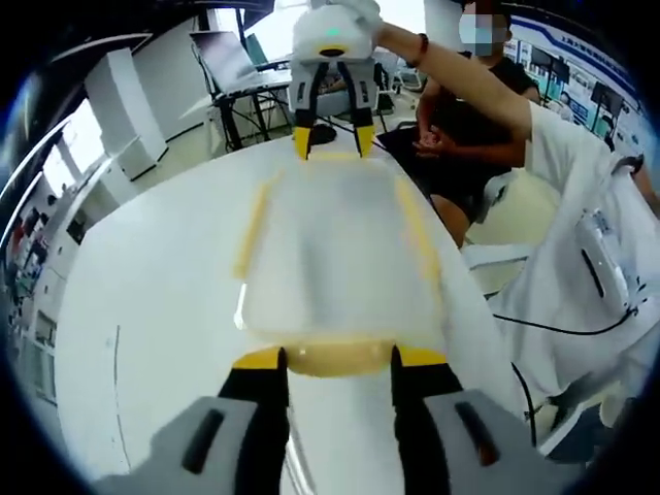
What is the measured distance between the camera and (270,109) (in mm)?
2584

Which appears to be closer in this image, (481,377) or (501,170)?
(481,377)

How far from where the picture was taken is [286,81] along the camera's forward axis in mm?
422

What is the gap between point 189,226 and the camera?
336 millimetres

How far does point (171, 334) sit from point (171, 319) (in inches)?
0.93

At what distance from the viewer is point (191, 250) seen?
301 millimetres

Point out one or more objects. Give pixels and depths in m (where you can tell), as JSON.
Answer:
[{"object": "white table", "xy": [155, 309], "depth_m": 0.238}, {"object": "laptop", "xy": [232, 62]}, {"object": "white coat", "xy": [552, 299]}, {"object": "translucent storage box", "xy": [335, 248]}]

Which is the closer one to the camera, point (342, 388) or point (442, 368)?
point (442, 368)

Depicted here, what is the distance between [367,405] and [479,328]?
144mm

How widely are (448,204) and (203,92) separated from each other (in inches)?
173.04

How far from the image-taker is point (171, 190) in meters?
0.436

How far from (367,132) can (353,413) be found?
28.9 centimetres

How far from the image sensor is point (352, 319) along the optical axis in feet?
0.674

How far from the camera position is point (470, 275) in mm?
228

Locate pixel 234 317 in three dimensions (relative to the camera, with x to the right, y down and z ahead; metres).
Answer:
(-0.119, 0.084, 0.228)

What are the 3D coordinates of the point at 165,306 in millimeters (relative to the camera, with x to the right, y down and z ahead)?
(-252, 90, 241)

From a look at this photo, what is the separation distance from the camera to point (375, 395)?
0.549 feet

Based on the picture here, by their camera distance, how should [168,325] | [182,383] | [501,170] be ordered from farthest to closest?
[501,170]
[168,325]
[182,383]
